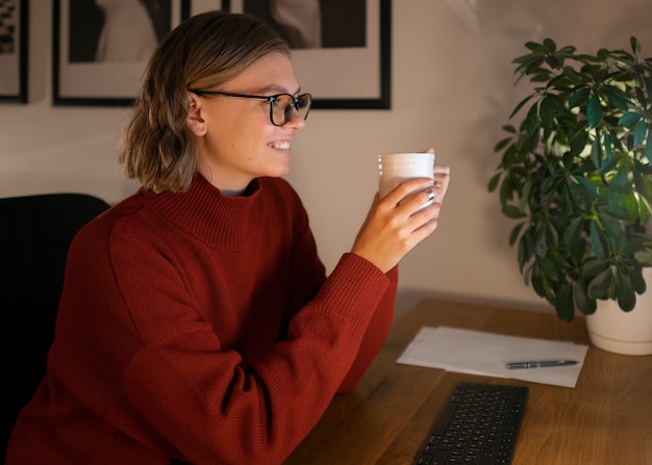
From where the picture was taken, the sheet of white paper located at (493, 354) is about 6 feet away.
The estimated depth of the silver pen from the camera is 6 feet.
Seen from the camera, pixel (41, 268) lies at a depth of 6 feet.
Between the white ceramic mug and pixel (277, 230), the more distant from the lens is pixel (277, 230).
